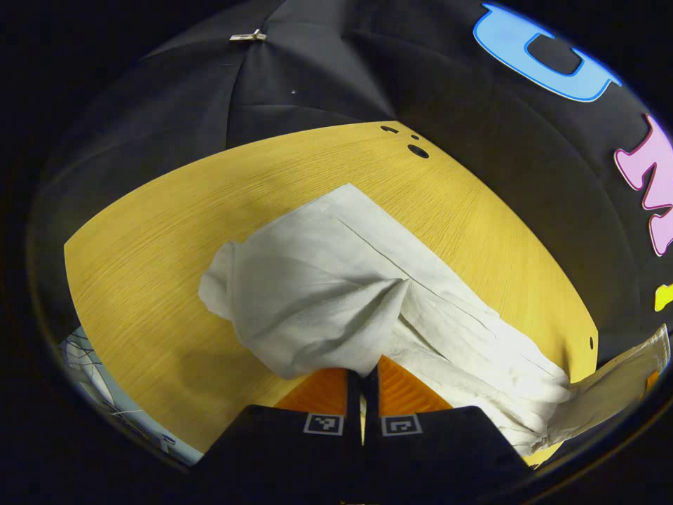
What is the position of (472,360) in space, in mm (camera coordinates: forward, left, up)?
(164, -127, -119)

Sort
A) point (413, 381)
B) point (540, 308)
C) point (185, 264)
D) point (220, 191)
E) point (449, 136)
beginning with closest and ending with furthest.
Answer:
point (413, 381) → point (185, 264) → point (220, 191) → point (540, 308) → point (449, 136)

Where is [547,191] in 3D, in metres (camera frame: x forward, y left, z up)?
(0.327, -0.478, 0.168)

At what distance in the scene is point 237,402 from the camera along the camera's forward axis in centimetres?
11.1

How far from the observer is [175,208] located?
0.178m

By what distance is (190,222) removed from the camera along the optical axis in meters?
0.177

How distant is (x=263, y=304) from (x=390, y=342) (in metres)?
0.102

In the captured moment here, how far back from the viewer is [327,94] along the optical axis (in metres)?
0.444

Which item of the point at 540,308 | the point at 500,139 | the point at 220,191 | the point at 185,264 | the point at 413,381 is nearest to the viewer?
the point at 413,381

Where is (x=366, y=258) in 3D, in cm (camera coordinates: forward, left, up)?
(20.4, -2.7, -0.6)

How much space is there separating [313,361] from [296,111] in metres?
0.612

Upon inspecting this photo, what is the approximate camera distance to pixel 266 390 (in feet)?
0.403

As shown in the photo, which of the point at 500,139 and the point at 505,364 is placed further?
the point at 500,139

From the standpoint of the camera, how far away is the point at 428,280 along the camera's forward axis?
0.211 m

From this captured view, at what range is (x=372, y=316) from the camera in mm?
152

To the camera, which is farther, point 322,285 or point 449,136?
point 449,136

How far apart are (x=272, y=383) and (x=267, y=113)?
2.048ft

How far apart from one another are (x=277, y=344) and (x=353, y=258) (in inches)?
4.19

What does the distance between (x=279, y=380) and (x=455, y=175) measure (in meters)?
0.512

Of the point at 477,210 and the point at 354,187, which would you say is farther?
the point at 477,210

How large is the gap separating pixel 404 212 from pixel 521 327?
0.861 feet

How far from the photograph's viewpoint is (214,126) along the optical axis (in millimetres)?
436

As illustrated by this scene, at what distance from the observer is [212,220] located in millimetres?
186
